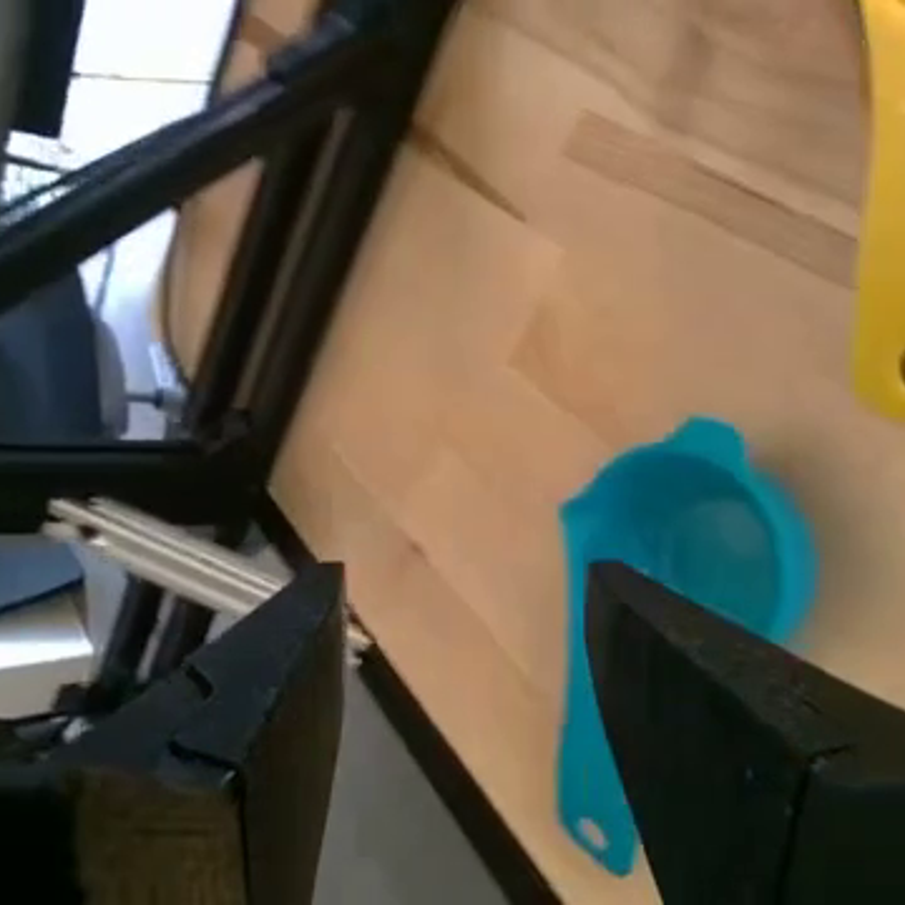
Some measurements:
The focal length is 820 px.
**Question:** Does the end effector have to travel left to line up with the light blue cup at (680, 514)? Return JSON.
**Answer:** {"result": false}

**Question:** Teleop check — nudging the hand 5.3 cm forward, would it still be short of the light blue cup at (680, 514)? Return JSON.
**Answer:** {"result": true}

